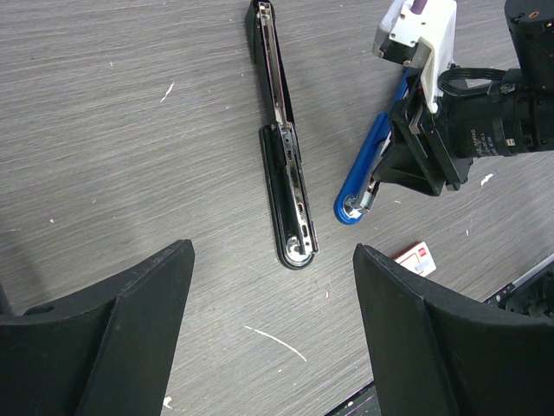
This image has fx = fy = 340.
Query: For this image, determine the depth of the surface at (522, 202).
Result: 0.518 metres or so.
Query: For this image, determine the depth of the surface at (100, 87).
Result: 0.315 metres or so.
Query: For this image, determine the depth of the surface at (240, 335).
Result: 0.337 metres or so.
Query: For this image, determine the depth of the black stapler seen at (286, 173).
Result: 0.346 metres or so.
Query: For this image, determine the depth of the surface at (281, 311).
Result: 0.356 metres or so.
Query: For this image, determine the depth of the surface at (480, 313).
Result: 0.072 metres or so.
